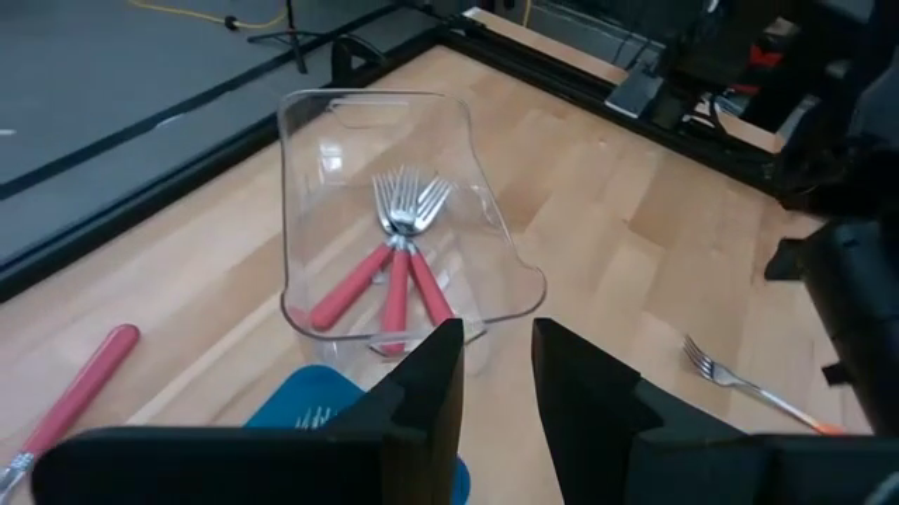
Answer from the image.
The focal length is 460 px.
Poking the silver fork at (712, 371) so it moves toward the image's vertical centre line: right or left side?
Right.
Moving leftward in the image from the silver fork at (712, 371), is the gripper heading away from or toward the orange handle at (326, 313)?
Toward.
